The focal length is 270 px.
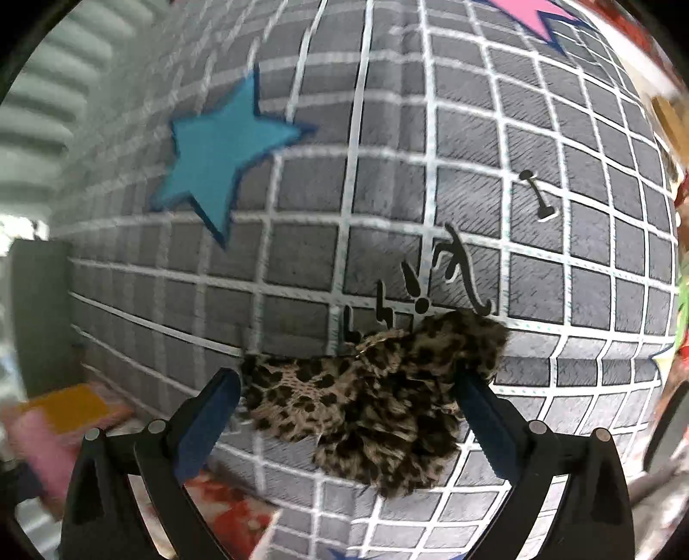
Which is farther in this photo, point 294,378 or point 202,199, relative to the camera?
point 202,199

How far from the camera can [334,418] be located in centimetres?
12.4

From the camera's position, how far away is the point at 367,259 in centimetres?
13.0

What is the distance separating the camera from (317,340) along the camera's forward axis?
5.37 inches

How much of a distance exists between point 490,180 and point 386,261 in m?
0.073

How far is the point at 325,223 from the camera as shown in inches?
5.20

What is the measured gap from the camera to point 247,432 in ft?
0.486

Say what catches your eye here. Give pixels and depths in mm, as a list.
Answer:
- bed [431, 129]: 120 mm
- leopard scrunchie [375, 405]: 120 mm

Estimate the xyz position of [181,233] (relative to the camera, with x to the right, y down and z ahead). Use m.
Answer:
(-0.109, -0.040, 0.148)

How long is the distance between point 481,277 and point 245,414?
15.9 cm

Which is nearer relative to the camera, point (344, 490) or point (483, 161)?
point (483, 161)

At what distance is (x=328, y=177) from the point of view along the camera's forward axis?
130 millimetres

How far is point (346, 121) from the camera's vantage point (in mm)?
127

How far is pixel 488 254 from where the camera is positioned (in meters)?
0.120

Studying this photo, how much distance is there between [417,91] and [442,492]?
0.251 meters

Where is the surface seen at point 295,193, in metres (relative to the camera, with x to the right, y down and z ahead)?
(-0.028, -0.054, 0.134)
